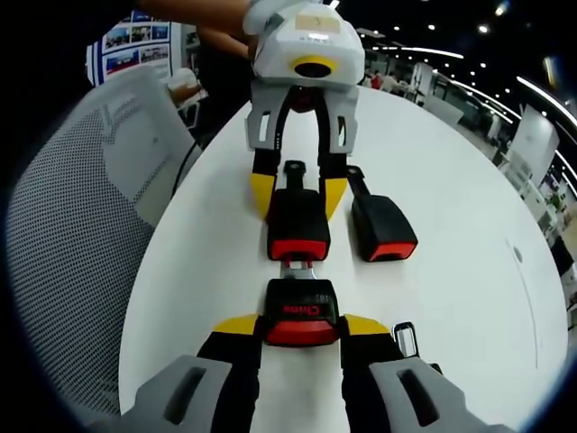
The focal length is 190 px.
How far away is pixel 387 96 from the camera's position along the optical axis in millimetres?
947

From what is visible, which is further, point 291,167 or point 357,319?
point 291,167

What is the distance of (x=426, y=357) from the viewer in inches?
4.11

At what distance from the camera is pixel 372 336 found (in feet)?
0.249

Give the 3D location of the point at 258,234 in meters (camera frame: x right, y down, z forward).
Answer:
(-0.034, 0.010, 0.182)

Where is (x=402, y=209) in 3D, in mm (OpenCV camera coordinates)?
(142, -18, 221)

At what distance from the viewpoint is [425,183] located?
27.4 cm

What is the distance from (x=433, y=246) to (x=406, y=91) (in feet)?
18.048

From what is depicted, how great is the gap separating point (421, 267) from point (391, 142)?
1.066 ft

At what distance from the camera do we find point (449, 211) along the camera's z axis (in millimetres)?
232

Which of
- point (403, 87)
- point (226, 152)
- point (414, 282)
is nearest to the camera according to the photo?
point (414, 282)

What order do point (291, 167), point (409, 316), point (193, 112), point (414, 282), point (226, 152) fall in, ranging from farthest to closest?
point (193, 112), point (226, 152), point (291, 167), point (414, 282), point (409, 316)

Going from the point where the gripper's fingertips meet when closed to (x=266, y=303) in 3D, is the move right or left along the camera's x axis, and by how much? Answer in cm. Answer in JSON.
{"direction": "left", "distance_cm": 2.2}

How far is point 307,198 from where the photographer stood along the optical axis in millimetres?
181

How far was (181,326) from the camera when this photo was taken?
11.7 centimetres

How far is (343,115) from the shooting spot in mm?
149

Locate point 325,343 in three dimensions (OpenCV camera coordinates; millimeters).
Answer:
(20, 76, 103)

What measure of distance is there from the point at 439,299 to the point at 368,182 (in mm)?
179

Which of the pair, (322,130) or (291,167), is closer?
(322,130)

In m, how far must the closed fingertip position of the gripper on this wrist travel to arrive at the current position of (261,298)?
0.034

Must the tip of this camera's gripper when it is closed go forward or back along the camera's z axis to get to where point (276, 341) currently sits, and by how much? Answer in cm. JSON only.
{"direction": "back", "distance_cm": 2.4}

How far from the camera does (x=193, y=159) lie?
0.268 m

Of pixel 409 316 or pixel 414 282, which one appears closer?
pixel 409 316

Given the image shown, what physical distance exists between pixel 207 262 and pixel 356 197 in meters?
0.162

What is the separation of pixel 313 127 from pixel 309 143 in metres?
0.089

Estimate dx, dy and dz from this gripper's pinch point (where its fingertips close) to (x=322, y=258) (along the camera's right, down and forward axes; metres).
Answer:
(0.020, -0.032, 0.033)

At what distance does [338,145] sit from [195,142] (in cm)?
24.5
